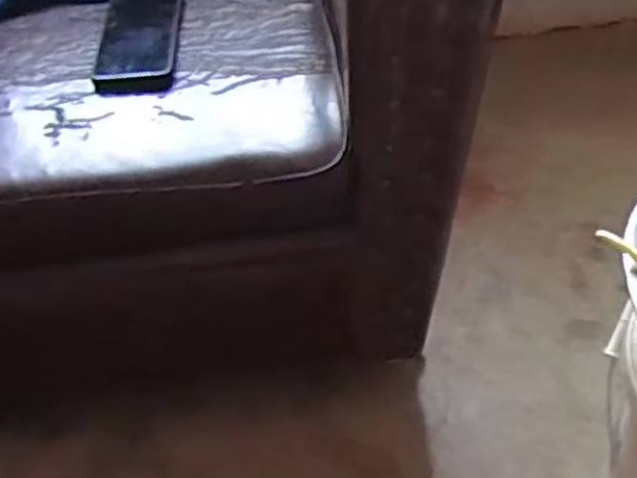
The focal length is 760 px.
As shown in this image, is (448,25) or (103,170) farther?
(103,170)

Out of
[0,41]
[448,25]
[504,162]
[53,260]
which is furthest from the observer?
[504,162]

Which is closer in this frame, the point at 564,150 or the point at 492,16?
the point at 492,16

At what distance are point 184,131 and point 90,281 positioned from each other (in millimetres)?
342

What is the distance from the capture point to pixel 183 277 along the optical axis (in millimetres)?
983

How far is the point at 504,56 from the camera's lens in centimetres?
146.7

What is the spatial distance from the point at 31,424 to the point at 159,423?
161 millimetres

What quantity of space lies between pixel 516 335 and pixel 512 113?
0.605 metres

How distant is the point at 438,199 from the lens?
709 millimetres

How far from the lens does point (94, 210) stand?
0.894m

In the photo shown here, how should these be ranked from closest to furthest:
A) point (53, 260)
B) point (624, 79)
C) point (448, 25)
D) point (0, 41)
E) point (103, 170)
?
point (448, 25), point (103, 170), point (0, 41), point (53, 260), point (624, 79)

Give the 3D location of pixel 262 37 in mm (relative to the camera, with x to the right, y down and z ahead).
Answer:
(-57, -206, 766)

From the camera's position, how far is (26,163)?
25.93 inches

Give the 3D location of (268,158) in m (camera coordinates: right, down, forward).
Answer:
(-0.045, -0.072, 0.673)

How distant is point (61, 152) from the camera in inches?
26.28

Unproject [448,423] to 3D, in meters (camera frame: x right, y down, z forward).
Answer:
(0.158, 0.225, 0.942)

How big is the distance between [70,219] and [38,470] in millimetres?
317

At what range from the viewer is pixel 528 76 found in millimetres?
1491

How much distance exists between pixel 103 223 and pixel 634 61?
108.5cm

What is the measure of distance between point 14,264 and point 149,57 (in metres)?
0.316

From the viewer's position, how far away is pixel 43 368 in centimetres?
95.9

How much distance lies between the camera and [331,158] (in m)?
0.670

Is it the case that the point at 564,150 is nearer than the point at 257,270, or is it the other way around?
the point at 257,270
